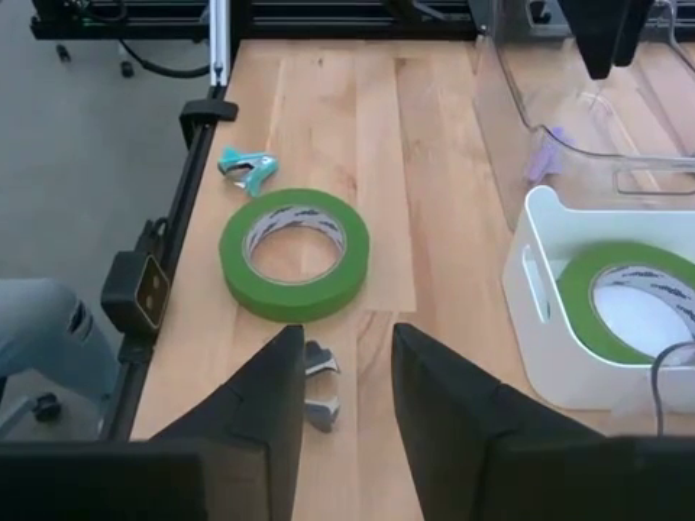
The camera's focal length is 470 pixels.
What's the spacing between the jaw tips and the green tape at (296, 303)? 9.3 in
